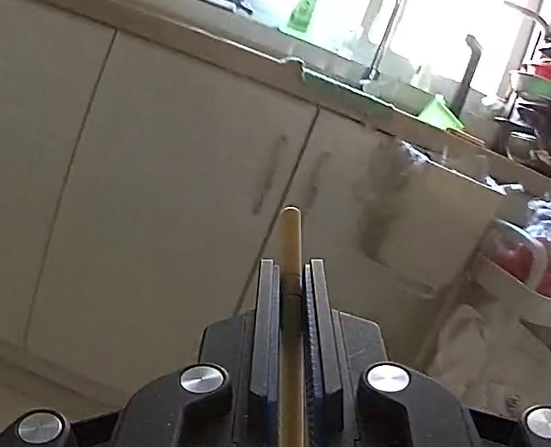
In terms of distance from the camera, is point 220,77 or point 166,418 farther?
point 220,77

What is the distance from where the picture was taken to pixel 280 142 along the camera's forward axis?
0.874 metres

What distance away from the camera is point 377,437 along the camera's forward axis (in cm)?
7.2

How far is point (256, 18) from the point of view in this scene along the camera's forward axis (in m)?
1.365

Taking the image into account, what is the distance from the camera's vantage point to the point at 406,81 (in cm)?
144.4

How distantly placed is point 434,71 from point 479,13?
10.46 inches

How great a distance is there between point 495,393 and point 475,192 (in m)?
0.324

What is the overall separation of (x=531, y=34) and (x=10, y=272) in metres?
1.550

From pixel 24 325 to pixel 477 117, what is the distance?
4.203 feet

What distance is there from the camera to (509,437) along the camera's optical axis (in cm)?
7.0

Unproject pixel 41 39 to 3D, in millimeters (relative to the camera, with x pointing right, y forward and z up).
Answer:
(-416, 811, 312)

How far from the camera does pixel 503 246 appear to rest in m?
0.789

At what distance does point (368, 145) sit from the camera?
875mm

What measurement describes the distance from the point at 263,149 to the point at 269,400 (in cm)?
81.2

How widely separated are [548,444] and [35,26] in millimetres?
951

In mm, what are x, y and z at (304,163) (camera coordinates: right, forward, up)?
(50, 884, 102)

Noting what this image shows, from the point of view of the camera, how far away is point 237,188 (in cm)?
89.4

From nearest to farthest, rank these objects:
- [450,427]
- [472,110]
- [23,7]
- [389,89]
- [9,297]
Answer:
[450,427], [23,7], [9,297], [389,89], [472,110]

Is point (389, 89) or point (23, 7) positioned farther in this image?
point (389, 89)

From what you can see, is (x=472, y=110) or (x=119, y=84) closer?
(x=119, y=84)

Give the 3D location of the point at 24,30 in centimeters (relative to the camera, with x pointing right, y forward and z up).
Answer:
(-45.1, 80.5, 32.8)

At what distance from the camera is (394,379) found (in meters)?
0.079

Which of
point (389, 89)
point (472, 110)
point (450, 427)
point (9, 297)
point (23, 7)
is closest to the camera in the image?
point (450, 427)
